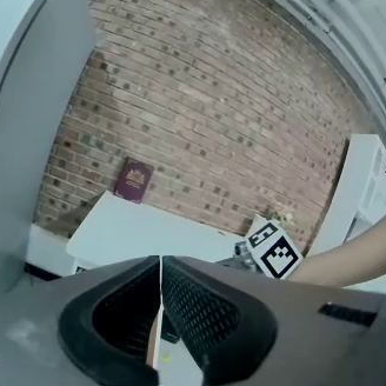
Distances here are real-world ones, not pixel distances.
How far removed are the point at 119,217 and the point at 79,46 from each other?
0.764m

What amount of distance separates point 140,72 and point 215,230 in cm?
104.2

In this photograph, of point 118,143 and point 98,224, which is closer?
point 98,224

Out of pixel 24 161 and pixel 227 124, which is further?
pixel 227 124

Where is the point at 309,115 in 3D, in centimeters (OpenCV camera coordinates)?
(94.3, -56.8, 124.6)

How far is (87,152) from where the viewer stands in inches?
32.37

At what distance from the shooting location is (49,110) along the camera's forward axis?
0.521m

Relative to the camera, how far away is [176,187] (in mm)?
1037

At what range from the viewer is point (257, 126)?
1.108m

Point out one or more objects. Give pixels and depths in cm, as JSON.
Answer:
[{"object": "brick wall", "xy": [224, 93], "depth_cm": 98.0}]

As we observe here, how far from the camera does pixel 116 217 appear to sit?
2.263 ft

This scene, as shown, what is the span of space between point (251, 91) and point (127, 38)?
81.5 cm

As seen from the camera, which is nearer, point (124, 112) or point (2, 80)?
point (2, 80)

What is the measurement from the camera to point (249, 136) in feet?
3.635

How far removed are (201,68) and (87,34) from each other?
0.643 meters

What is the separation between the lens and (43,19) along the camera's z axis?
0.233 meters

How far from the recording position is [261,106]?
108.4cm

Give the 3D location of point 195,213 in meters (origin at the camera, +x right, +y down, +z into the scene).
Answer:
(0.020, 0.129, 1.126)
